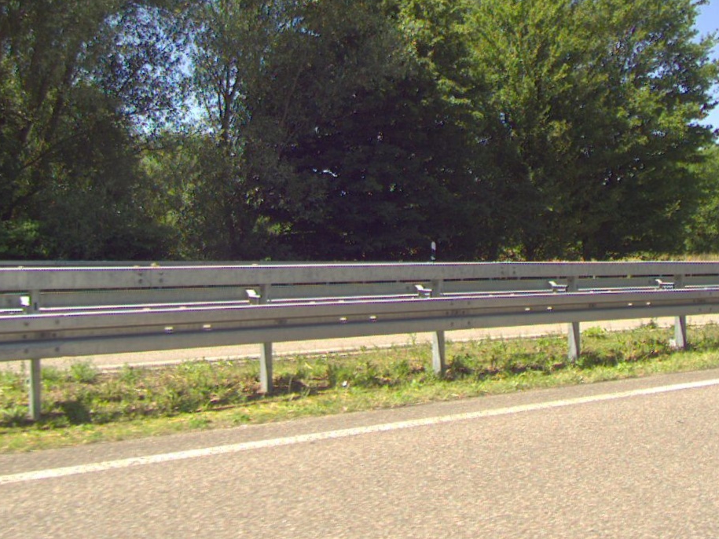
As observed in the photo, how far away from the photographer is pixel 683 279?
35.8ft

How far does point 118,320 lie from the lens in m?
5.91

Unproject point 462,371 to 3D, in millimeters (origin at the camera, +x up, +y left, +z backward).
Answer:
(-942, -988, -7708)

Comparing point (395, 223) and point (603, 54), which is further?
point (603, 54)

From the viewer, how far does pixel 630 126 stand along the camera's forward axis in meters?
32.7

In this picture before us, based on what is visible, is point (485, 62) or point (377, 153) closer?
point (377, 153)

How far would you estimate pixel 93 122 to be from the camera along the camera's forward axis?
23877 millimetres

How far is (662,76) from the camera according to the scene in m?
33.6

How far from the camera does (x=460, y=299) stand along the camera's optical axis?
7.91 metres

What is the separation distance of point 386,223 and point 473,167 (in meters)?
5.63

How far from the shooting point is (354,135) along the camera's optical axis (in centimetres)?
2765

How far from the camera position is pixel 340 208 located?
2707cm

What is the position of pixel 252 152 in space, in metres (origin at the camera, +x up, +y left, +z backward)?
(3.85, 3.67, -26.01)

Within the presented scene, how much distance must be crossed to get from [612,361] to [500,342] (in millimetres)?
1354

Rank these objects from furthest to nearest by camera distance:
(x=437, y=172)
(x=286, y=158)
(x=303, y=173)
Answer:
(x=437, y=172)
(x=286, y=158)
(x=303, y=173)

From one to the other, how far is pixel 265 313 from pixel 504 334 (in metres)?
3.96

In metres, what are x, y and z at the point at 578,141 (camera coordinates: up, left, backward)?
(5.10, -8.93, -32.31)

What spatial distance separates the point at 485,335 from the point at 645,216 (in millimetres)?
25731

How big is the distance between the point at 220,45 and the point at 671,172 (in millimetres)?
20842

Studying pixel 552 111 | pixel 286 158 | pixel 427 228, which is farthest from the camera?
pixel 552 111

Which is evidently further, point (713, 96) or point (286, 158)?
point (713, 96)

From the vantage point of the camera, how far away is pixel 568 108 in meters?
32.0

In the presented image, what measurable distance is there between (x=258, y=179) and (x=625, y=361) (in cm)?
1724
